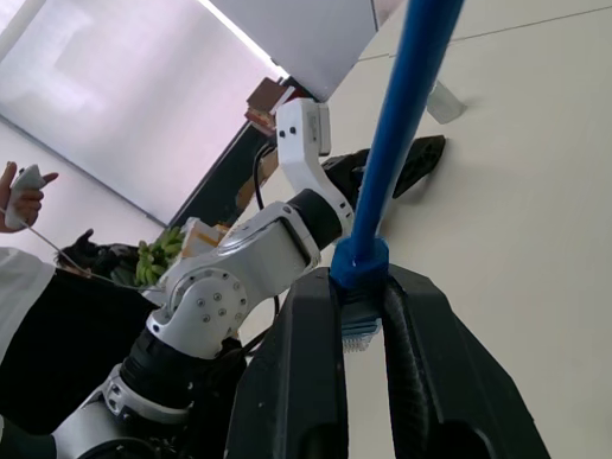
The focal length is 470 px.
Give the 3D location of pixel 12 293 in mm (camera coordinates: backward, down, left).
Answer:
(-843, 117, 535)

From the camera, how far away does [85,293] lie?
88.6 centimetres

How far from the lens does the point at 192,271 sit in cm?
29.3

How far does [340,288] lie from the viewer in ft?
0.292

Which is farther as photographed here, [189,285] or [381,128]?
[189,285]

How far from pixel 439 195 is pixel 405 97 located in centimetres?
30.8

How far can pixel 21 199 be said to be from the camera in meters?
0.907

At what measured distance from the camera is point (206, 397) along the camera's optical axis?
0.308 metres

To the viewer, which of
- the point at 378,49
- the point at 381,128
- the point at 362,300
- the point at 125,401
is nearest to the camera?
the point at 381,128

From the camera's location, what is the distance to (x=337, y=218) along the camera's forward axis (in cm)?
30.2

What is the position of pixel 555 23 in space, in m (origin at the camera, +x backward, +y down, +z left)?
(-0.362, -0.160, -0.194)

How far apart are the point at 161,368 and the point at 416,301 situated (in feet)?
0.822

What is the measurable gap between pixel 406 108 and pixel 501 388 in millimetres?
40

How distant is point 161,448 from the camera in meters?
0.290

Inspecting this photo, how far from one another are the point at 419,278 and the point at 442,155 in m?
0.318

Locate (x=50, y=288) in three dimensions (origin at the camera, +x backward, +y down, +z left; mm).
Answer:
(-868, 111, 478)

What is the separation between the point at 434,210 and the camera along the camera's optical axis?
35.1 cm

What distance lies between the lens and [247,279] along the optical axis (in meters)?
0.299

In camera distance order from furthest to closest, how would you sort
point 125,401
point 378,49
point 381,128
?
point 378,49
point 125,401
point 381,128

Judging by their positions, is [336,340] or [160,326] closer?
[336,340]

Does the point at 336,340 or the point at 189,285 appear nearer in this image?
the point at 336,340

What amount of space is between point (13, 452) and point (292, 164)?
0.246 meters
